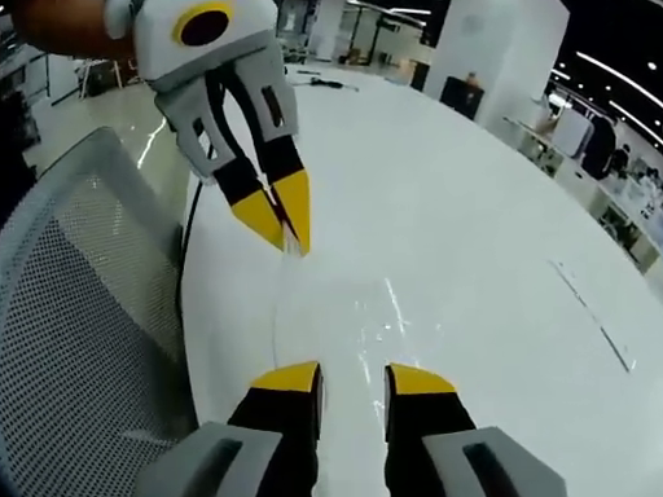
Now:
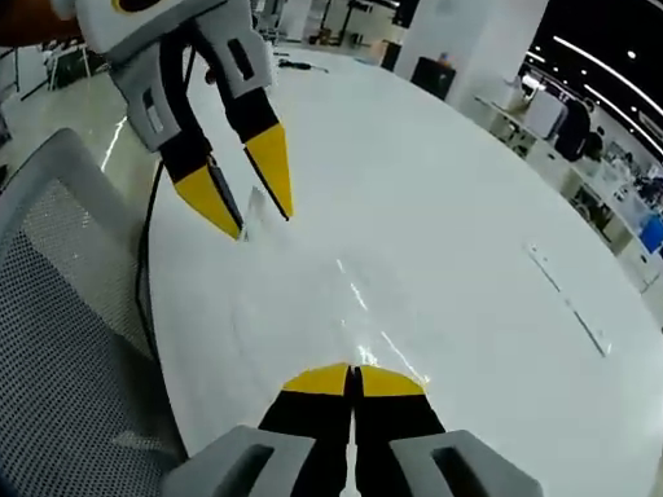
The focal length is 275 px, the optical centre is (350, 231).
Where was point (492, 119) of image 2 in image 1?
[521, 139]
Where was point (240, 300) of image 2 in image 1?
[272, 307]
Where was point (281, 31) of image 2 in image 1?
[311, 51]
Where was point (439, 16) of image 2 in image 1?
[465, 35]
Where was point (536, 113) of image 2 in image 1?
[563, 131]
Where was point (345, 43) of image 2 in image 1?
[374, 63]
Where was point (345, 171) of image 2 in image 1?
[377, 189]
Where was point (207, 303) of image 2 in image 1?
[240, 308]
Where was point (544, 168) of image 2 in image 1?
[572, 187]
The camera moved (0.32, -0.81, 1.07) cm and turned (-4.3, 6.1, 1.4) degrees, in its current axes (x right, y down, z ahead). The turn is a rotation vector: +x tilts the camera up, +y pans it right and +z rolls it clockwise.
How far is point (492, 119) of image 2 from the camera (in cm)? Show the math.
In image 1: (521, 139)
Lens distortion: too large to triangulate
Depth ≈ 269.5 cm
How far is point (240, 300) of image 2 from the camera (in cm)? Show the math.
In image 1: (272, 307)
Lens distortion: too large to triangulate
Depth ≈ 23.9 cm
